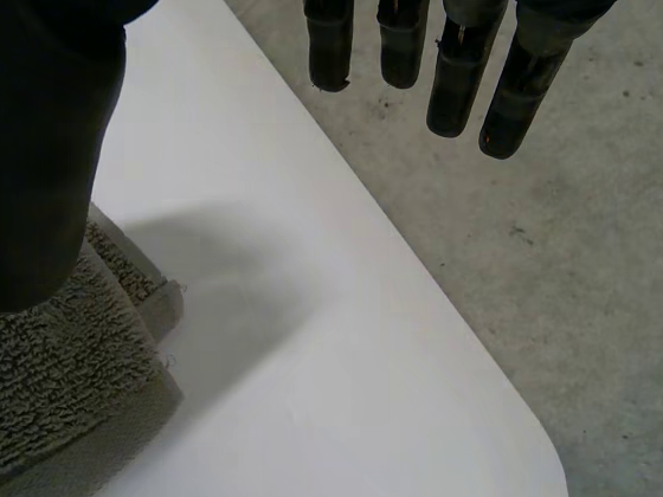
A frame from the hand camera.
closer one (the point at (x=397, y=440), the point at (x=647, y=157)):
The point at (x=397, y=440)
d(the point at (x=229, y=95), the point at (x=615, y=481)):
593 millimeters
depth at the point at (x=229, y=95):
412 millimeters
